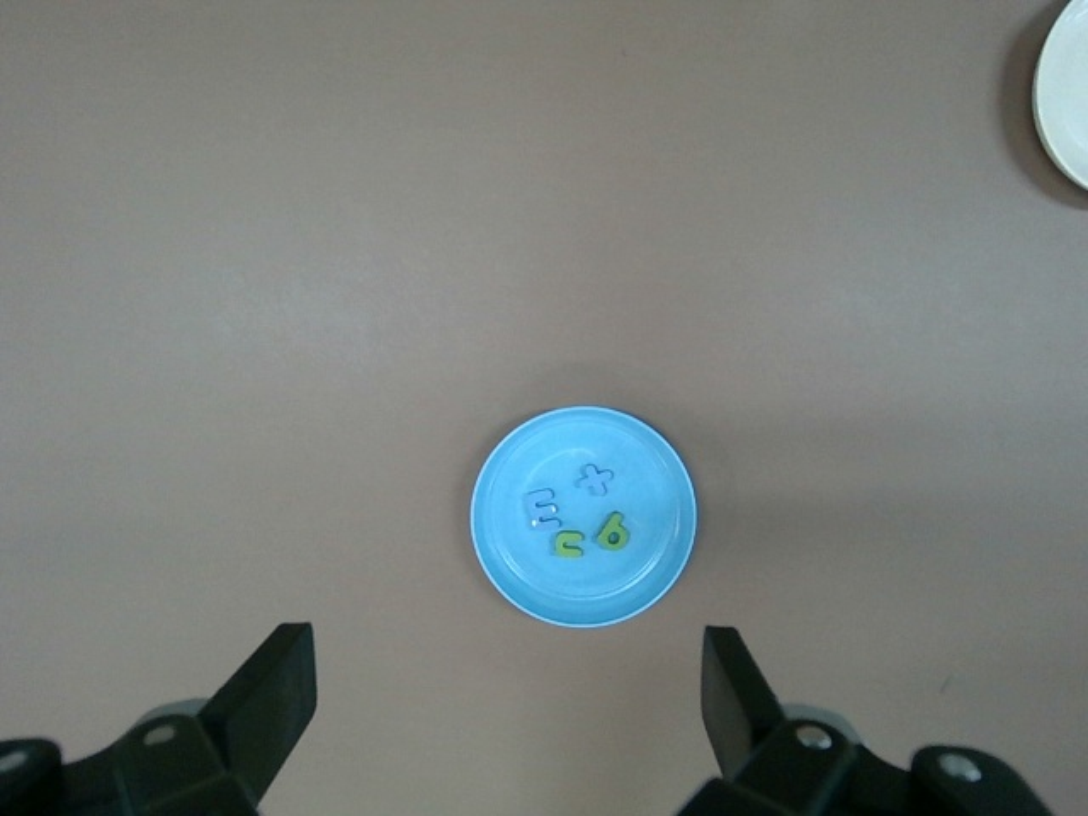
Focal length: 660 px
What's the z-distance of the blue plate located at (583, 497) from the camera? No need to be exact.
60 cm
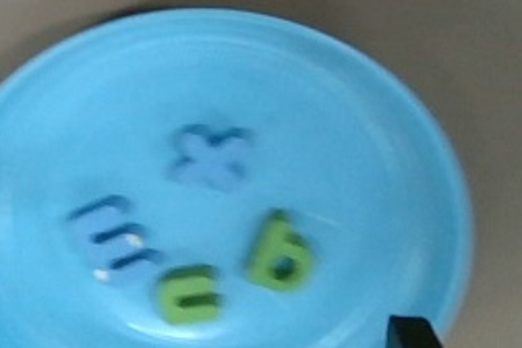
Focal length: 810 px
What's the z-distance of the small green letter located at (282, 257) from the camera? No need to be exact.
33 cm
